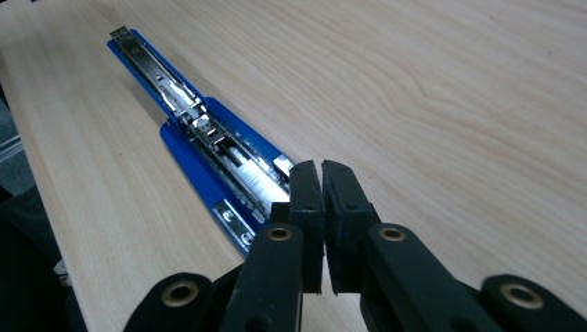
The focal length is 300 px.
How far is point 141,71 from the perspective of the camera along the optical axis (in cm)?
21.3

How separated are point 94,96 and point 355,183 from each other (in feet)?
0.858

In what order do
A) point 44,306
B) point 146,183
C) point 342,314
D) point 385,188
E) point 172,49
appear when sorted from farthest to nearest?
1. point 172,49
2. point 44,306
3. point 146,183
4. point 385,188
5. point 342,314

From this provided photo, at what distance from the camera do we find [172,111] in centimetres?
19.1

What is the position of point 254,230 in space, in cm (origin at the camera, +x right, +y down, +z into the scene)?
(-2.0, 3.4, 15.9)

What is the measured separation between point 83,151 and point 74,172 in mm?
18

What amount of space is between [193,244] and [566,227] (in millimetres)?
204

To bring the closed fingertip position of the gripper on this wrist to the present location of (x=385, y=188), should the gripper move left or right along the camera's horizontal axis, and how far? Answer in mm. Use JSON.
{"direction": "right", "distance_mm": 47}

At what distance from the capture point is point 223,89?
24.3 cm

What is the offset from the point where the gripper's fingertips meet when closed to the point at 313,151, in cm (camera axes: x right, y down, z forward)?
(0.5, -1.6, 8.9)

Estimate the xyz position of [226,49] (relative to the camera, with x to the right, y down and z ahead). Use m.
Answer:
(-0.060, -0.105, 0.271)

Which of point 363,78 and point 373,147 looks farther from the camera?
point 363,78

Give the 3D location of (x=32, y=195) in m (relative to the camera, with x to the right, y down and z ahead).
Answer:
(-0.272, 0.031, 0.312)

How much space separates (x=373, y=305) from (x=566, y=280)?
140 mm

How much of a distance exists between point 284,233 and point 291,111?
0.530ft

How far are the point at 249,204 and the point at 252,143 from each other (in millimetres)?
48

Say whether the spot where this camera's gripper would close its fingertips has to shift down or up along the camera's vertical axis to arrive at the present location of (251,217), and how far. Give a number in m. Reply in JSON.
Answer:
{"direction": "down", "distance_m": 0.021}

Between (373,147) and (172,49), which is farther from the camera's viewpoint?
(172,49)

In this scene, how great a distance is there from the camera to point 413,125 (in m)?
0.203

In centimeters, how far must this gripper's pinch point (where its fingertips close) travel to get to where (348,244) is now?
4.0

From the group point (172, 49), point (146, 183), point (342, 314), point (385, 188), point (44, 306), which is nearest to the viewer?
point (342, 314)

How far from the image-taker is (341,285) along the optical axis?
0.255ft

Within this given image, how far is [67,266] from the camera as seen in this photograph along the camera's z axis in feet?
0.586

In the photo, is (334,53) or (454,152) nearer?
(454,152)

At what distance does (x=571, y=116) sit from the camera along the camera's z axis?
192 millimetres

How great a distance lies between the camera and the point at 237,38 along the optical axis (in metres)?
0.277

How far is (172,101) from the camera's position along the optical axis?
7.70 inches
